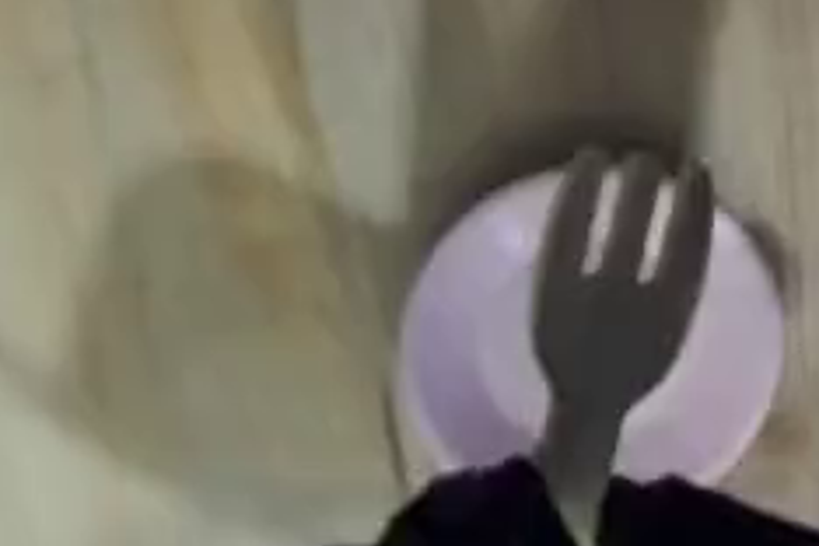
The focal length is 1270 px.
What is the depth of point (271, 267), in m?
0.29
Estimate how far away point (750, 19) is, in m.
0.26
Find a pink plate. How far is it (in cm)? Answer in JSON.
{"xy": [708, 369], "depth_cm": 27.3}
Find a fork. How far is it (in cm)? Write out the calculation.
Location: (610, 292)
Endpoints: (534, 338), (666, 371)
Span in pixels = √((666 - 534)² + (371 - 338)²) = 136 px
Actual span ≈ 2.1 cm
Depth = focal length × actual span / span in pixels = 1270 × 2.1 / 136 = 19.6 cm
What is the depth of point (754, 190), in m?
0.27
